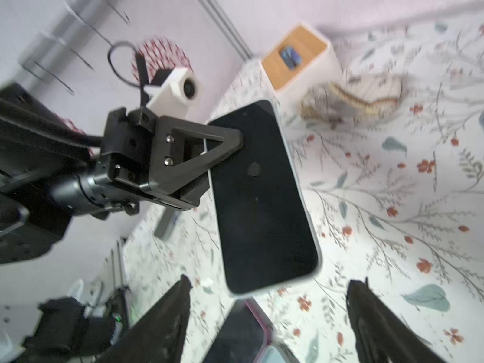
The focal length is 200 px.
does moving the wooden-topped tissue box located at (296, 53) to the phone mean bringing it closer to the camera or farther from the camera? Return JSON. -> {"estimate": "closer"}
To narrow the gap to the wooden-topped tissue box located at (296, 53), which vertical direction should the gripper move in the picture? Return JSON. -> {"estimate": "up"}
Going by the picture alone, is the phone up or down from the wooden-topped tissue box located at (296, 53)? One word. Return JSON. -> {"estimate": "down"}
